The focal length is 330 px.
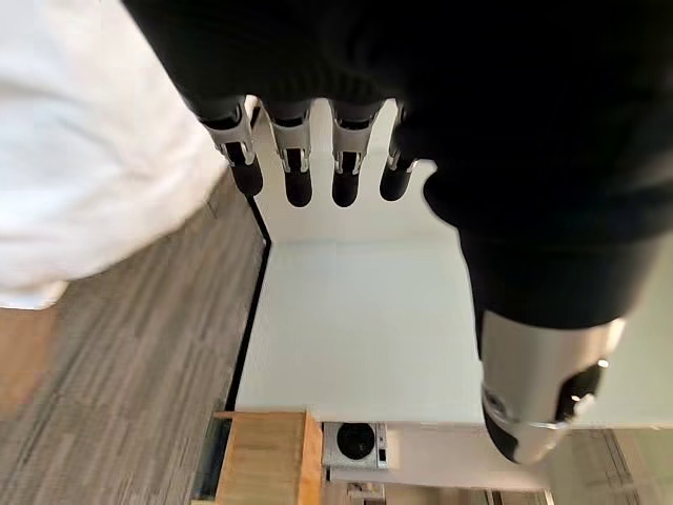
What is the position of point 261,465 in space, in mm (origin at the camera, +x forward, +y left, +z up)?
(1159, 289, -681)

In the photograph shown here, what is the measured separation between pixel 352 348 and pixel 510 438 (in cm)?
139.0

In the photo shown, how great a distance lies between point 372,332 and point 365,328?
40 millimetres

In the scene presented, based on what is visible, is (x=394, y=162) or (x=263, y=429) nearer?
(x=394, y=162)

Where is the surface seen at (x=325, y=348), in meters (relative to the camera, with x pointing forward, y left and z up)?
(1.477, 0.083, -0.348)

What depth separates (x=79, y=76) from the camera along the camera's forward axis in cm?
19.7

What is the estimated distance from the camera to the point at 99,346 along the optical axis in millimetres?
844

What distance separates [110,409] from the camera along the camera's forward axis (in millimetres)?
873

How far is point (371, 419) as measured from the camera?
1.308 m

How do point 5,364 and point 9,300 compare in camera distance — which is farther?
point 5,364

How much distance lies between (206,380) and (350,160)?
133.8cm

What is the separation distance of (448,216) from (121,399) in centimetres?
110.4

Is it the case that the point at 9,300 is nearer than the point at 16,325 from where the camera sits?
Yes

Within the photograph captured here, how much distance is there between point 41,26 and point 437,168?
242 mm

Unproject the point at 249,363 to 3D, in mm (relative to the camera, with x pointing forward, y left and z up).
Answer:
(1479, 422, -414)

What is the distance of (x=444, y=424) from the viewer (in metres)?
1.282

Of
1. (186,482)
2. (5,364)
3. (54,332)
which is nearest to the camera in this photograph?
(5,364)

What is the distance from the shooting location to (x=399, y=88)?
2.43 inches

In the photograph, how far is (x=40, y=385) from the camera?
70.5 cm

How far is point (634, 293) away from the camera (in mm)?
66

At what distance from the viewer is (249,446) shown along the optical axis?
3.937 ft

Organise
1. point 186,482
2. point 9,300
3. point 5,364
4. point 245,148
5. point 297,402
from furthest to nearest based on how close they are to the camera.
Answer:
point 297,402 → point 186,482 → point 5,364 → point 9,300 → point 245,148

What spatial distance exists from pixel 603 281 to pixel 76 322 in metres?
1.006
